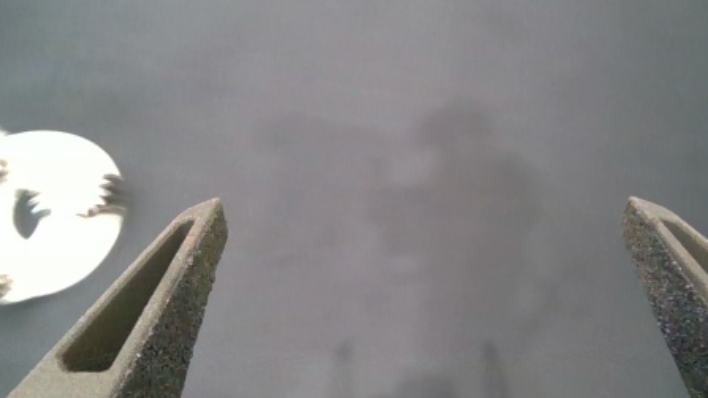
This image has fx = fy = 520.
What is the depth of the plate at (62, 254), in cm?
43.4
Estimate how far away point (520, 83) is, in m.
0.42
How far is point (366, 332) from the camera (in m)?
0.38
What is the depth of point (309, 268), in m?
0.40
